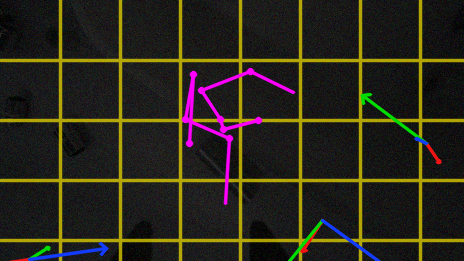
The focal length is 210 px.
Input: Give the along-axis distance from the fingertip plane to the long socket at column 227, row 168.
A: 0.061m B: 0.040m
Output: A
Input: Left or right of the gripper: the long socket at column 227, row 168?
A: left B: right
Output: B
